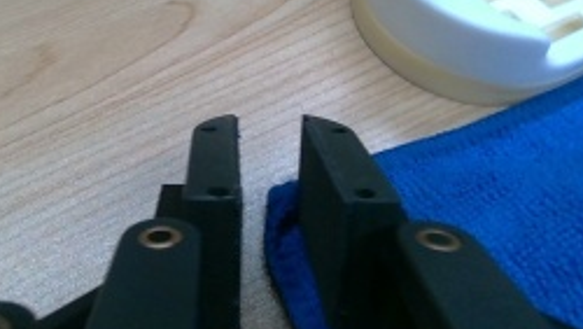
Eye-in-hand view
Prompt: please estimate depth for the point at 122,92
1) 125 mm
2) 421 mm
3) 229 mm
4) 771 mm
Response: 1

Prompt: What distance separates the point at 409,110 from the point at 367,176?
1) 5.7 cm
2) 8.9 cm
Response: 1

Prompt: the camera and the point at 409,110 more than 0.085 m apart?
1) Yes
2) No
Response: 1

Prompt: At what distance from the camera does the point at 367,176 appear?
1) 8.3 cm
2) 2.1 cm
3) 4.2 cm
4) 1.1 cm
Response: 1

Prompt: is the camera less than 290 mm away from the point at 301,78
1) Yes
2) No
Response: 1

